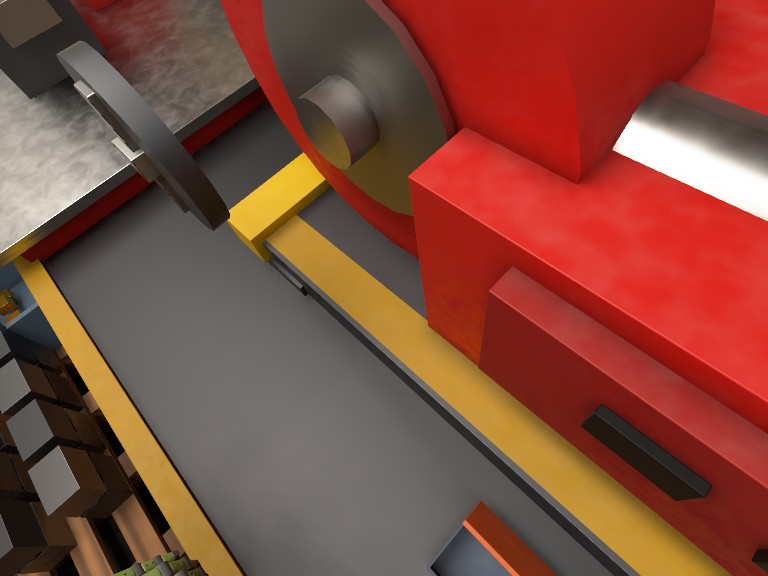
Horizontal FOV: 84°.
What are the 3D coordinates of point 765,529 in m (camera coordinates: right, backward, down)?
(0.335, -0.377, 0.212)

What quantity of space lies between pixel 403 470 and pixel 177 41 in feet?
5.19

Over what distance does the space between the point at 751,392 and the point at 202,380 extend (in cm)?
95.9

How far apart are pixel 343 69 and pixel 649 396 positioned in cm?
53.1

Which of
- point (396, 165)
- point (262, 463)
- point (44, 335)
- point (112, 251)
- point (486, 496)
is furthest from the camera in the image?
point (44, 335)

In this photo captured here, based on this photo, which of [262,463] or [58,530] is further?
[58,530]

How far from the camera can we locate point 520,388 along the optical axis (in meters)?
0.59

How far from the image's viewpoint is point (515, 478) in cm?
73.8

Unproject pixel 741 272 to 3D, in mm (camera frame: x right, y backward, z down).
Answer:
(316, -379, -14)

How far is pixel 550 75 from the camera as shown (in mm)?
385

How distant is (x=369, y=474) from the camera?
829mm

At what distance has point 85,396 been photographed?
5.804 feet

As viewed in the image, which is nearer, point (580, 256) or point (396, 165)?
point (580, 256)

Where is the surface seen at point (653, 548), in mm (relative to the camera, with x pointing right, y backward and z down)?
(396, -630, 382)

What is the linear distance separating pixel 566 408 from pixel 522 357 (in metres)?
0.09

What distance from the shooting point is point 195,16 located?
61.73 inches

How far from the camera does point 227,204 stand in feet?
4.06

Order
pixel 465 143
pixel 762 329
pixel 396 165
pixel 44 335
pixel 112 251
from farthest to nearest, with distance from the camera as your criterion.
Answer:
pixel 44 335
pixel 112 251
pixel 396 165
pixel 465 143
pixel 762 329

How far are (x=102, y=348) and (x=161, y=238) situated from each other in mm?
333

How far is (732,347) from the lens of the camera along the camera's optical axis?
35.0 centimetres

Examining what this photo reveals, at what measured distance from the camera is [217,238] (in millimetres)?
1181

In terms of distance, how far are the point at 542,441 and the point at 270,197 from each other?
79.4 cm

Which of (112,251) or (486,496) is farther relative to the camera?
(112,251)
